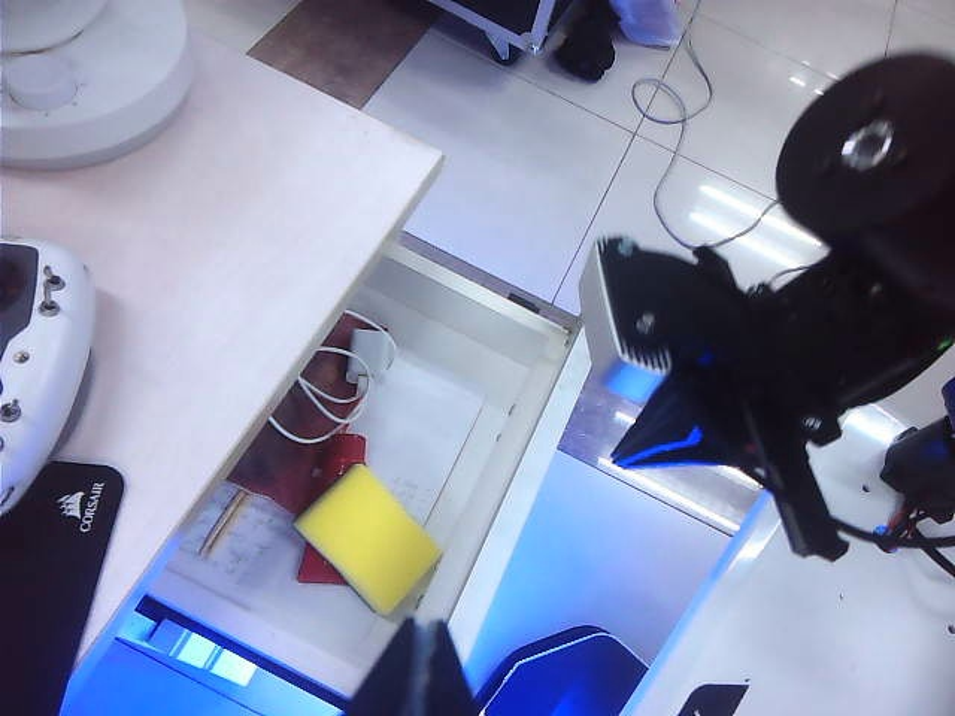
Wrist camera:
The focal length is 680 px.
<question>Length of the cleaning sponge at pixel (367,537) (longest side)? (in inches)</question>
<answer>about 4.3in</answer>
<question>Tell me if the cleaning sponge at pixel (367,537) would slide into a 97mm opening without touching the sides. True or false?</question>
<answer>true</answer>
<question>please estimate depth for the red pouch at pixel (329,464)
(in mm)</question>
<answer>about 586mm</answer>
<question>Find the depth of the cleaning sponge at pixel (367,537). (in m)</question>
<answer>about 0.537m</answer>
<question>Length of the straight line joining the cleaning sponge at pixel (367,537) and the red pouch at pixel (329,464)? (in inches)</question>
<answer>about 3.2in</answer>
